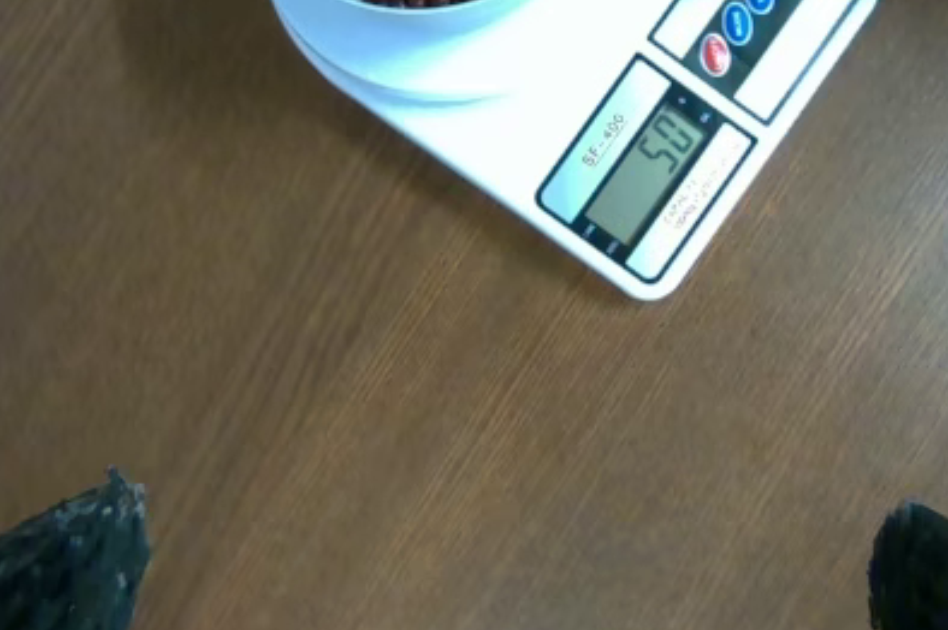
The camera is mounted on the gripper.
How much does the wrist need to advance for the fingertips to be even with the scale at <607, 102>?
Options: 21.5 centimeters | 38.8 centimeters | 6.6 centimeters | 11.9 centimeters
21.5 centimeters
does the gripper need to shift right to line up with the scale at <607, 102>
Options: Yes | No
Yes
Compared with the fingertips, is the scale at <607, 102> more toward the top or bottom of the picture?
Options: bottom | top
top
